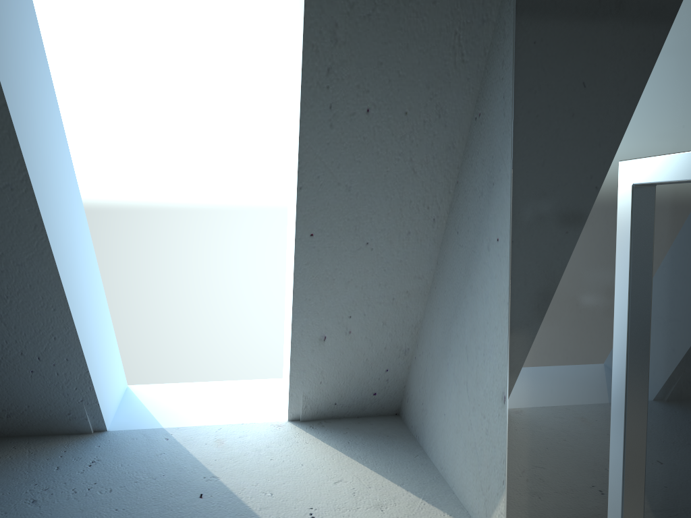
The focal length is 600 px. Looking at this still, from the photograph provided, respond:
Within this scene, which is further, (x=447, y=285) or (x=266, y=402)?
(x=266, y=402)

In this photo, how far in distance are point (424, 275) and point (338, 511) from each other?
2.41 ft

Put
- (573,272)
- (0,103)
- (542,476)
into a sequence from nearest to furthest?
(573,272) → (542,476) → (0,103)

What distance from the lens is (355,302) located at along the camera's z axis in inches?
75.6

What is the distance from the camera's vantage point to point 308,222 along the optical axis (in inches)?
66.3

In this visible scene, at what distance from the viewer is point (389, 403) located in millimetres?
2314

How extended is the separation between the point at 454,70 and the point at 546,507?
0.98 m

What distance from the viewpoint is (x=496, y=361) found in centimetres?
139

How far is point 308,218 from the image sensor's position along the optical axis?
1675 millimetres

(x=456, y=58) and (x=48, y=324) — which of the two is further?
(x=48, y=324)

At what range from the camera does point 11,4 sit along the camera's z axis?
1.39 meters

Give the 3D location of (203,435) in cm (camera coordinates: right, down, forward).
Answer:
(-51, 64, 216)

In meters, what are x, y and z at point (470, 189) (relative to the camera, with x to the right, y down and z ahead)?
(0.32, -0.18, 1.54)

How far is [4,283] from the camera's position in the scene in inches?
66.7

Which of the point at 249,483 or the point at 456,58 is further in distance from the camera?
the point at 249,483

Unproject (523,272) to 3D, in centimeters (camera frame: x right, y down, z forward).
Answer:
(37, 3, 125)

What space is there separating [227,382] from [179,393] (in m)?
0.21

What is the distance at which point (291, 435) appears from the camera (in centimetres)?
216

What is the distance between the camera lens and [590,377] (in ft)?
3.30

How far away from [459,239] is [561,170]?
0.56 m

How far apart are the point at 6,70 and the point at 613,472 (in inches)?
56.4

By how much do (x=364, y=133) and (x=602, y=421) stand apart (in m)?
0.88

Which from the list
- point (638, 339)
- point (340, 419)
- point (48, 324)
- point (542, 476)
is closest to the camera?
point (638, 339)
